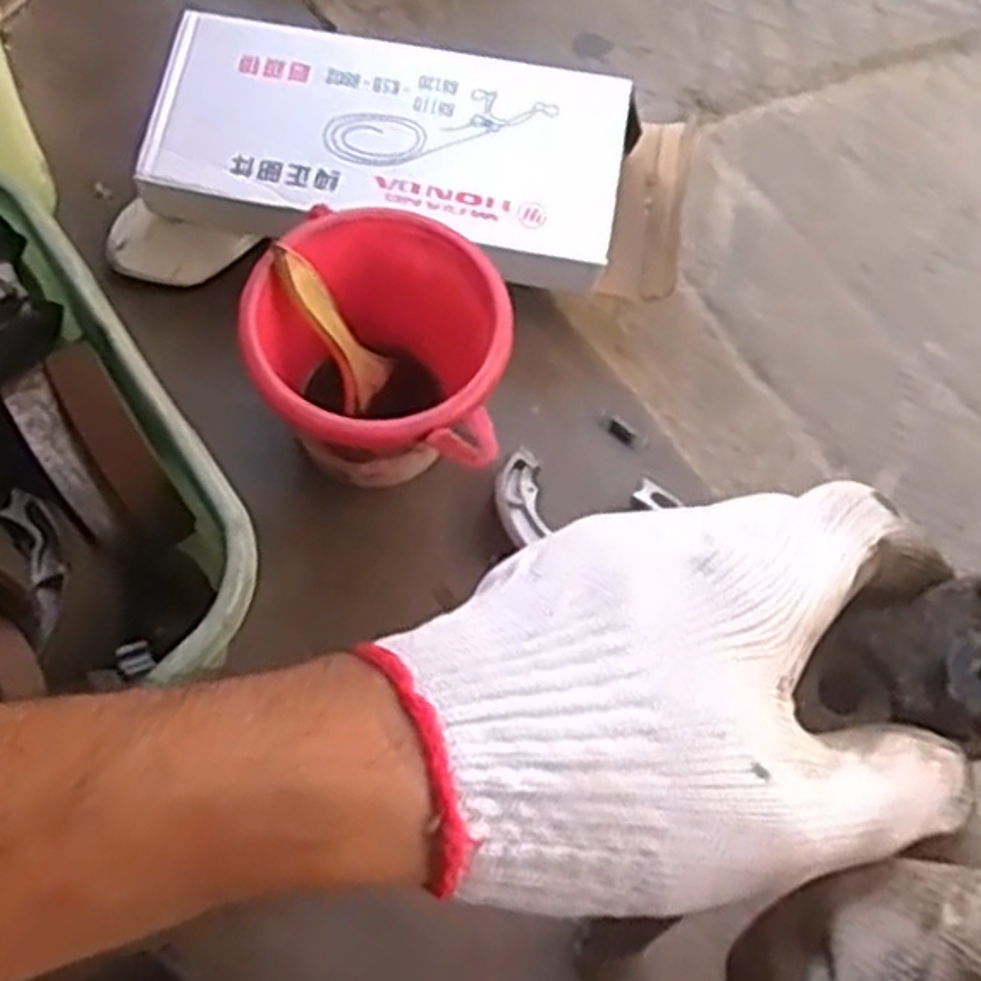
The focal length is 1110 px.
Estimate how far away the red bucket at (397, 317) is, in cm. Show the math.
Edges: (374, 208), (374, 488)
Physical size ≈ 16.9 cm
Size in pixels = 488 − 208 = 280 px
Depth = focal length × physical size ÷ size in pixels = 1110 × 16.9 ÷ 280 = 67.0 cm
